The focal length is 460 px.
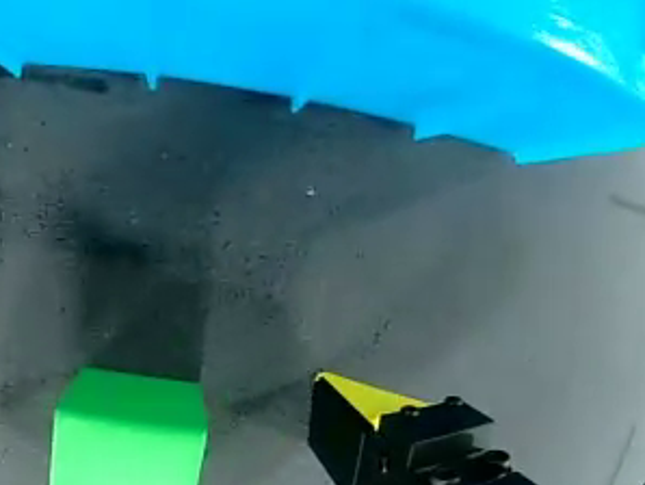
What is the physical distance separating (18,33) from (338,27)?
0.058 m

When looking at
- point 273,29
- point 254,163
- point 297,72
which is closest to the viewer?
point 273,29

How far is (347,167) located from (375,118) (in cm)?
1.5

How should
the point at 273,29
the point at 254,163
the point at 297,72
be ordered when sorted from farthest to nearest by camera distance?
the point at 254,163 > the point at 297,72 > the point at 273,29

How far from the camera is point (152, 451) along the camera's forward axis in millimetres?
75

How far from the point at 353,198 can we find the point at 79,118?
7.0 cm

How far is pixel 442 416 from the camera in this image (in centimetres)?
8.4

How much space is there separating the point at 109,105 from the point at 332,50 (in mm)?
57

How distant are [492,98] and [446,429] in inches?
2.39

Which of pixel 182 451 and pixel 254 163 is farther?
pixel 254 163

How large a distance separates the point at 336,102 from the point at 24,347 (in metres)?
0.097

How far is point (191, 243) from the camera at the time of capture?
0.103m

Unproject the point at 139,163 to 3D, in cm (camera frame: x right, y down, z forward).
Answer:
(-4.2, -1.9, 9.9)

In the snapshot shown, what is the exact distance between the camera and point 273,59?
0.079m

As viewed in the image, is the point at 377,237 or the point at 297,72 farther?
the point at 377,237

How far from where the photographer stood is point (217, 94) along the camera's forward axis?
0.103 metres

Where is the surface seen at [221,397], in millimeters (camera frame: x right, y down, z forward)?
(-23, 38, 107)

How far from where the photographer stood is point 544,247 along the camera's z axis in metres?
0.135

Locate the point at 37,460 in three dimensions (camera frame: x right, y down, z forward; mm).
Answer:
(-69, 60, 94)

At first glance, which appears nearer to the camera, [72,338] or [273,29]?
[273,29]

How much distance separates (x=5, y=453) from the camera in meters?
0.091

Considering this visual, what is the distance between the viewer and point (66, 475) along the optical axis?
70 millimetres

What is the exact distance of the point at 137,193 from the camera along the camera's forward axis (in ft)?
0.325
